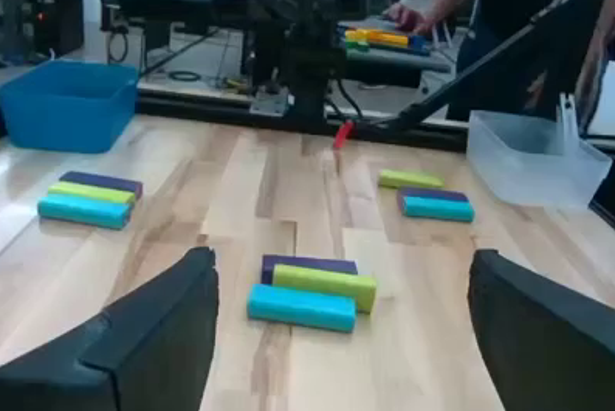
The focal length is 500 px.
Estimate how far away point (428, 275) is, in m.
0.433
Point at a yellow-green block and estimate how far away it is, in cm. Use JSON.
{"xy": [298, 278], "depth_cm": 37.0}
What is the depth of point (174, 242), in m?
0.433
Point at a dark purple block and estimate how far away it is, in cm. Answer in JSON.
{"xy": [343, 265], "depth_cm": 39.8}
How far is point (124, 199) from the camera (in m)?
0.463
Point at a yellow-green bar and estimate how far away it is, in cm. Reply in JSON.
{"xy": [394, 179], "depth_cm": 59.5}
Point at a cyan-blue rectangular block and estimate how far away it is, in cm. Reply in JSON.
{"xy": [276, 303], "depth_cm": 34.9}
